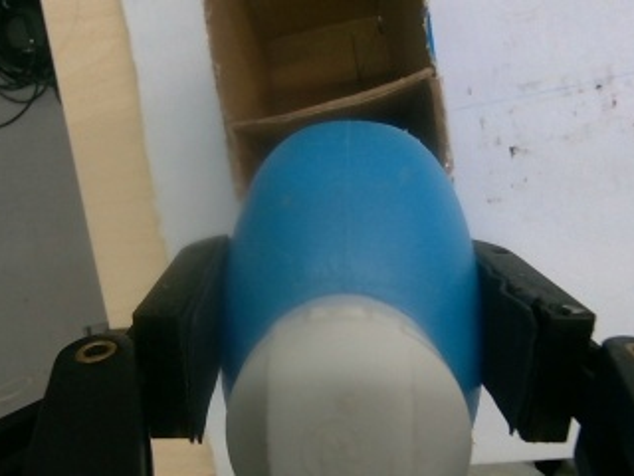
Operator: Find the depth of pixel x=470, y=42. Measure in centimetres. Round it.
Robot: 34 centimetres
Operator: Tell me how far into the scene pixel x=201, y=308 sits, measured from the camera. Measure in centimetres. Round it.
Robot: 8 centimetres
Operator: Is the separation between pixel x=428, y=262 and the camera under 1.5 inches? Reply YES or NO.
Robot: NO
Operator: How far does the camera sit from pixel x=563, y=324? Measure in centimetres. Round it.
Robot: 7 centimetres
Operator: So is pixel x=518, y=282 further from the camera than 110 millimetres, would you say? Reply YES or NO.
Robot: NO
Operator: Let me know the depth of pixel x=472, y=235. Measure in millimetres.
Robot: 356 millimetres
